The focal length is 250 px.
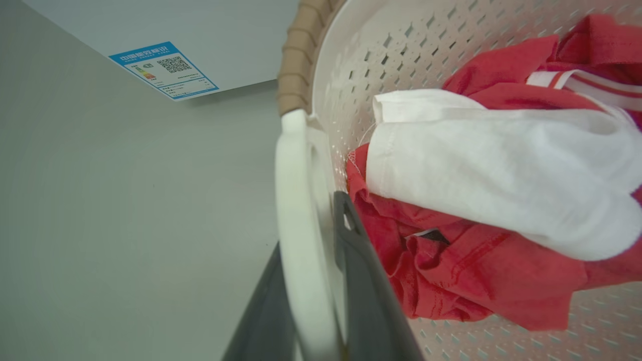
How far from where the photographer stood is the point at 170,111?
26.6cm

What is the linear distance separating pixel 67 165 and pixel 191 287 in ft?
0.663

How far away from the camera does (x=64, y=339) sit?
0.795 feet

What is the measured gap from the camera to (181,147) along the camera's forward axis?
0.262 meters

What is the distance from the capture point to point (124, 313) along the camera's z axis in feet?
0.794

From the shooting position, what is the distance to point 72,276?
24.9 cm

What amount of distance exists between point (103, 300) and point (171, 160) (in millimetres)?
164

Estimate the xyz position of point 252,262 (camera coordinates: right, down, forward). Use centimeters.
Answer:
(-6.8, 7.0, 23.9)

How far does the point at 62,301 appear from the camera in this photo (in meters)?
0.246

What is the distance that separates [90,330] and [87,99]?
0.256m

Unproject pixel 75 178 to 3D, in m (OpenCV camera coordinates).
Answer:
(-0.276, -0.015, 0.261)

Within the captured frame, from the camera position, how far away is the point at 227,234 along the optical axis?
245mm

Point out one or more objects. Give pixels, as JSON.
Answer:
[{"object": "blue label", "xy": [164, 70]}]

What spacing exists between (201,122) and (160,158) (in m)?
0.060

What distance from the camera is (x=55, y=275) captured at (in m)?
0.249
